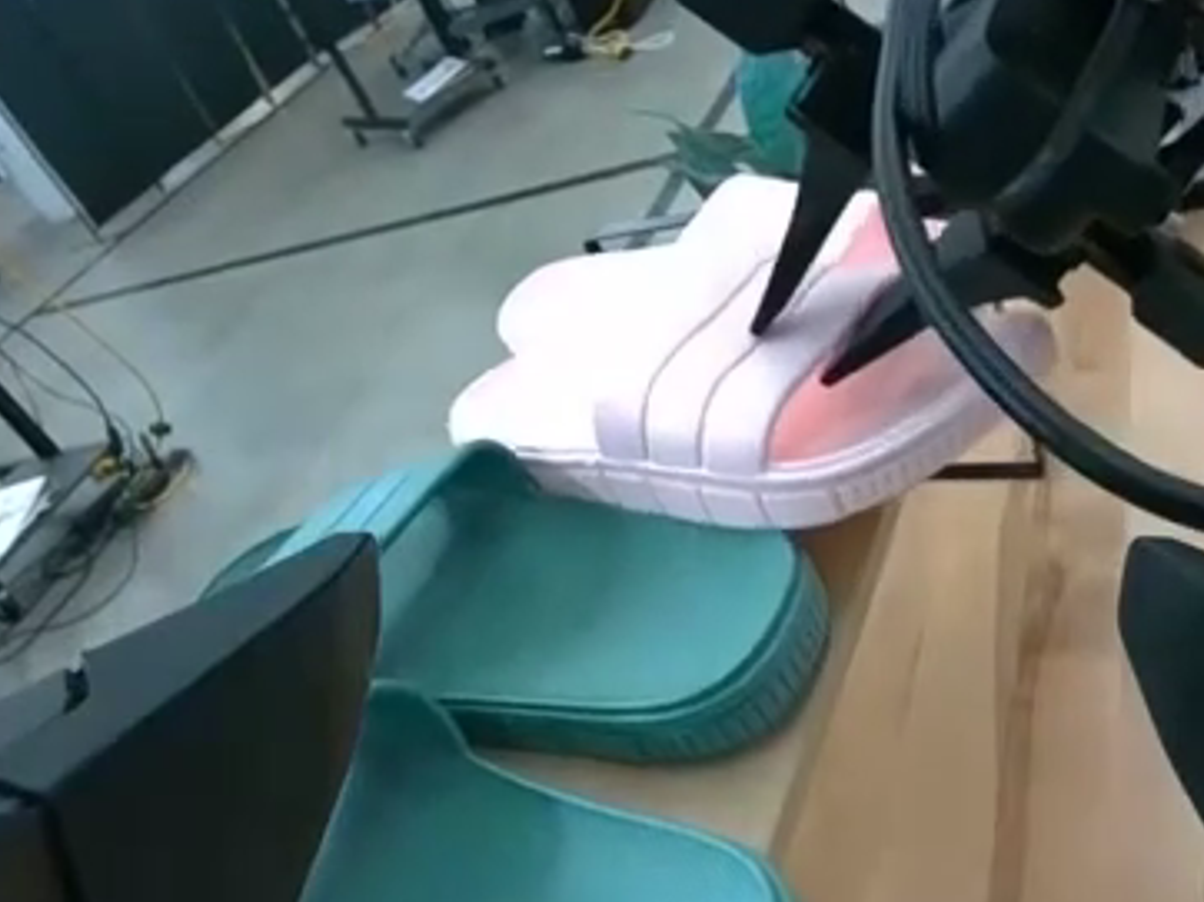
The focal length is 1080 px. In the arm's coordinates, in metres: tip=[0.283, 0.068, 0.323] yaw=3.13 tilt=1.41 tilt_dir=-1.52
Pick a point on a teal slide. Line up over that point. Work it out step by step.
Teal slide: at (606, 630)
Going straight down, the gripper lands: below the image
Error right in the image: about -0.085 m
Error up in the image: about 0.173 m
Image right, in the arm's axes = (cos(yaw), sin(yaw)) = (cos(3.13), sin(3.13)) = (-1.000, 0.012)
Image up, in the arm's axes = (-sin(yaw), cos(yaw)) = (-0.012, -1.000)
Move = error right * image right + error up * image up = -0.085 * (-1.000, 0.012) + 0.173 * (-0.012, -1.000) = (0.083, -0.174) m
Target = tip + move = (0.283, 0.068) + (0.083, -0.174) = (0.366, -0.106) m
Distance to move = sqrt(0.083^2 + (-0.174)^2) = 0.193 m
Already lined up (within 0.02 m)? 0.193 >= 0.02, so no
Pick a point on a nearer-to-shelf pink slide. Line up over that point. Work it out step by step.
Nearer-to-shelf pink slide: at (666, 414)
Going straight down, the gripper lands: below the image
Error right in the image: about -0.050 m
Error up in the image: about 0.227 m
Image right, in the arm's axes = (cos(yaw), sin(yaw)) = (cos(3.13), sin(3.13)) = (-1.000, 0.012)
Image up, in the arm's axes = (-sin(yaw), cos(yaw)) = (-0.012, -1.000)
Move = error right * image right + error up * image up = -0.050 * (-1.000, 0.012) + 0.227 * (-0.012, -1.000) = (0.047, -0.228) m
Target = tip + move = (0.283, 0.068) + (0.047, -0.228) = (0.330, -0.160) m
Distance to move = sqrt(0.047^2 + (-0.228)^2) = 0.233 m
Already lined up (within 0.02 m)? 0.233 >= 0.02, so no
